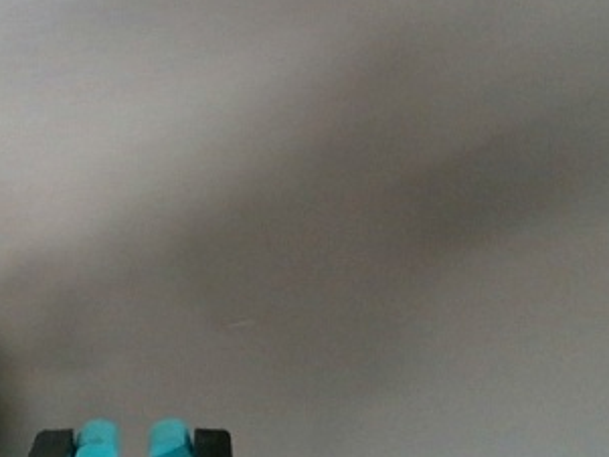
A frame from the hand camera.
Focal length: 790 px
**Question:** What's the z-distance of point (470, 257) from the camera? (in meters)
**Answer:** About 0.227 m.

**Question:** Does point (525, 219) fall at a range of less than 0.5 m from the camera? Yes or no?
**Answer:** Yes.

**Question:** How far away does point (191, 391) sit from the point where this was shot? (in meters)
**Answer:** About 0.236 m.

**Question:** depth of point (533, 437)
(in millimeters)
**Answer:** About 255 mm.

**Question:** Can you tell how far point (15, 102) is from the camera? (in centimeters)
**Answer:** About 19.5 cm.

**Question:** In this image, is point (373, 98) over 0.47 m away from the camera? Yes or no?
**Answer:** No.

